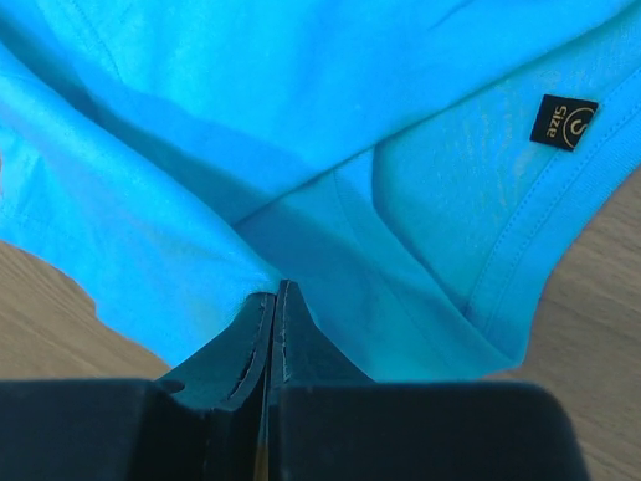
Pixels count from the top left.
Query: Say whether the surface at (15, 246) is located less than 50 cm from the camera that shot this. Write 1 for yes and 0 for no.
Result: 1
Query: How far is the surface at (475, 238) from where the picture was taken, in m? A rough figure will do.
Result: 0.18 m.
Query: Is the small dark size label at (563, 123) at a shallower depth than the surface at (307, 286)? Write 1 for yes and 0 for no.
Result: 1
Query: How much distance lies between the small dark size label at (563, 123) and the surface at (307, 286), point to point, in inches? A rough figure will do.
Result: 4 in.
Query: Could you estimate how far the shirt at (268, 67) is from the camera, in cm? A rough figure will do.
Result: 18 cm.
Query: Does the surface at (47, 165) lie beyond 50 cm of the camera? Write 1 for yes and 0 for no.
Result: 0
